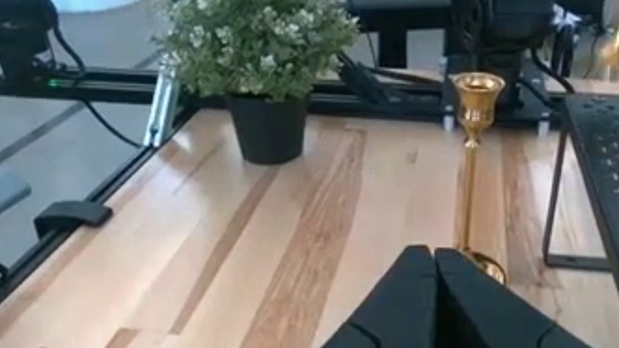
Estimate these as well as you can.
Find the depth of the point at (x=537, y=337).

The camera is 6.6 cm from the point at (x=537, y=337).

Using depth, how far is the point at (x=528, y=13) from the point at (x=291, y=321)?

That's roughly 39.6 cm.

Check which of the point at (x=217, y=138) and the point at (x=563, y=252) is farther from the camera.

It's the point at (x=217, y=138).

Distance between the point at (x=612, y=103) and the point at (x=217, y=138) please

approx 43.7 cm

So how far away from us is the point at (x=612, y=103) in this picture?

About 39.6 cm.

distance from camera to the point at (x=528, y=13)?

60.0 cm.

Camera distance of the point at (x=319, y=187)?

The depth is 59.4 cm.

